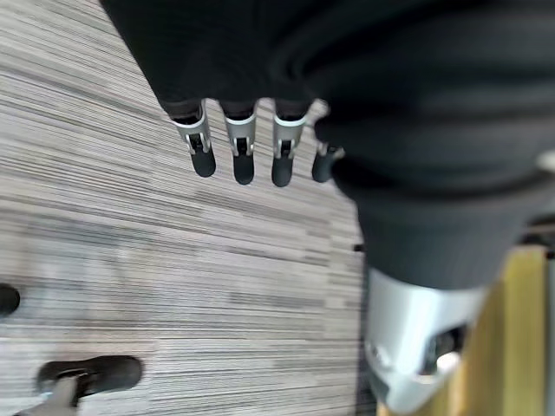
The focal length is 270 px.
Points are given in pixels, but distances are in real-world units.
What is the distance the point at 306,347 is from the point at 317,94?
0.726m

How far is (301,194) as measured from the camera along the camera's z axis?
730mm

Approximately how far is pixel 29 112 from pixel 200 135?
21.08 inches

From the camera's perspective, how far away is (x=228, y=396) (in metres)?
0.595

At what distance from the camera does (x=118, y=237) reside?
519 mm

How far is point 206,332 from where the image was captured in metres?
0.584

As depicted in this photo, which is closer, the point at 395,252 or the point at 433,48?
the point at 433,48

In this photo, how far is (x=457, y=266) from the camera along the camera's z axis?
0.069 meters

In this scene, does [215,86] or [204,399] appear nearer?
[215,86]

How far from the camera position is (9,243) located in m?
0.446

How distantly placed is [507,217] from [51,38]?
2.385ft

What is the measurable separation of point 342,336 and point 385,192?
2.550ft

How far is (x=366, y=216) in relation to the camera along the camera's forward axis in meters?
0.072

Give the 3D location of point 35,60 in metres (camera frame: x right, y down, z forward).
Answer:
(-0.446, -0.294, 0.475)

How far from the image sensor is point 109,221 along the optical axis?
515 millimetres

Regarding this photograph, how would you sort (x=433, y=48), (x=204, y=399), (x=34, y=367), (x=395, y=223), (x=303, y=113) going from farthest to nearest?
(x=204, y=399) > (x=34, y=367) > (x=303, y=113) > (x=395, y=223) > (x=433, y=48)

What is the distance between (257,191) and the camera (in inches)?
26.28

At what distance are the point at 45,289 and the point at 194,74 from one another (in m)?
0.573

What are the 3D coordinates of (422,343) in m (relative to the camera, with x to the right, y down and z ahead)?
(0.045, 0.039, 0.087)

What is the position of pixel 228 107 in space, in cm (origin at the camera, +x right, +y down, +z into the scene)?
(-2.2, -4.7, 10.8)

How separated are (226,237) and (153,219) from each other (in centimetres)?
15.6

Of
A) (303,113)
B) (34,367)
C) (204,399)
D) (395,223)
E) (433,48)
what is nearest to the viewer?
(433,48)

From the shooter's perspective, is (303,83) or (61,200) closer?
(303,83)
